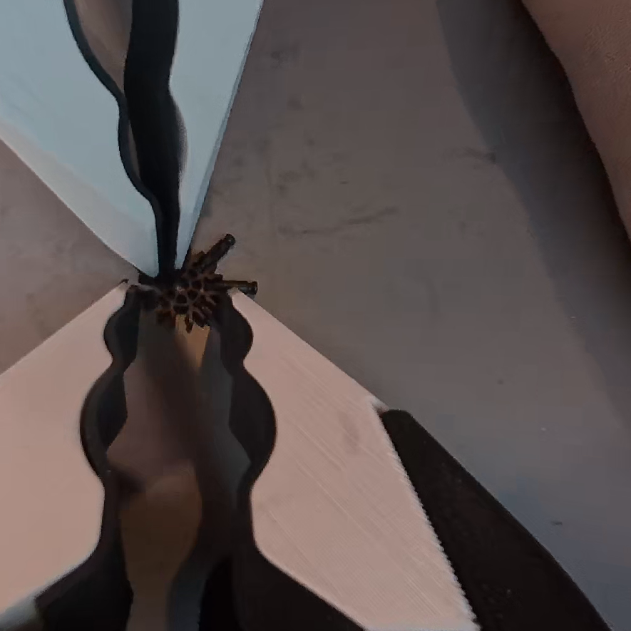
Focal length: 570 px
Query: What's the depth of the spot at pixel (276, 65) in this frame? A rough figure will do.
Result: about 19 cm
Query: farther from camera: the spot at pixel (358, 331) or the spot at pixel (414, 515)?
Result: the spot at pixel (358, 331)
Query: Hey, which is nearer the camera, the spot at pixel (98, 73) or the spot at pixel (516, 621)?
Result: the spot at pixel (516, 621)
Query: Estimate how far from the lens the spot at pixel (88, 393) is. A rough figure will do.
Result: about 9 cm
